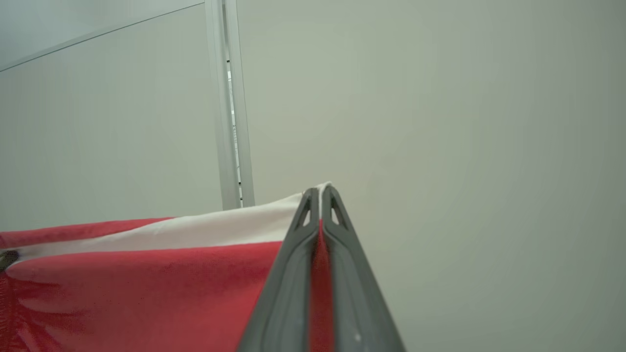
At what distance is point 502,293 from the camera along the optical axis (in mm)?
412

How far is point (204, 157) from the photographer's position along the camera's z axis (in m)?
0.522

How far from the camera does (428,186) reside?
0.427 m

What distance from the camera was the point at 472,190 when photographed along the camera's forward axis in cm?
41.0

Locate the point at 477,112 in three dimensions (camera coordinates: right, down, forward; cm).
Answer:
(27.5, -10.4, 39.7)

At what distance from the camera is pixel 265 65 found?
47.1 cm

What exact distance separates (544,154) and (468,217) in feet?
0.509

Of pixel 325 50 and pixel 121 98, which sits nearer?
pixel 325 50

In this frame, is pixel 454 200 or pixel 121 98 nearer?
pixel 454 200

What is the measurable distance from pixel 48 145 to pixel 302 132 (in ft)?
2.220

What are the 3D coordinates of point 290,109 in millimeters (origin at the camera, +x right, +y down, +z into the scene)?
(-42, -126, 469)

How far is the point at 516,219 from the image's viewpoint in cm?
39.7

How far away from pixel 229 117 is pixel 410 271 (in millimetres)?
467

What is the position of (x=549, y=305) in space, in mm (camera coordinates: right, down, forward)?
(409, 226, 395)

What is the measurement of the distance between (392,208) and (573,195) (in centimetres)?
28.6

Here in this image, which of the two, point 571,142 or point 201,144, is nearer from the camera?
point 571,142

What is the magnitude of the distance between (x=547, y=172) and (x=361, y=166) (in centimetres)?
30.1

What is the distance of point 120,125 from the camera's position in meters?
0.553

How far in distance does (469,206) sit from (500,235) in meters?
0.070

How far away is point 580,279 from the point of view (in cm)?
37.9

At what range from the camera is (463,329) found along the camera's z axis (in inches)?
17.06
